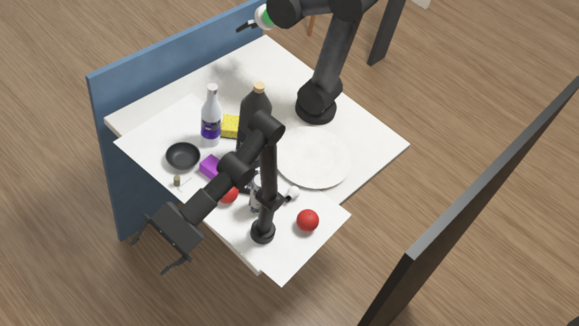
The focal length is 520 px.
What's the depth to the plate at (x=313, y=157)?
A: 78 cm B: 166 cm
B
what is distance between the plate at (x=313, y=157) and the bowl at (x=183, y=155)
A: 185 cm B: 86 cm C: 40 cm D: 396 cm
C
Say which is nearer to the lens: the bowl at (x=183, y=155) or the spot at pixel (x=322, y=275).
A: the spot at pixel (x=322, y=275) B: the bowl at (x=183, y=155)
B
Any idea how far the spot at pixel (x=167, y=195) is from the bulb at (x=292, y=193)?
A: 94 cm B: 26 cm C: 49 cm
A
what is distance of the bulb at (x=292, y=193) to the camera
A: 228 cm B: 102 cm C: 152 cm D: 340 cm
C
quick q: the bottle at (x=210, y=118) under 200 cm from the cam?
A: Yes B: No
A
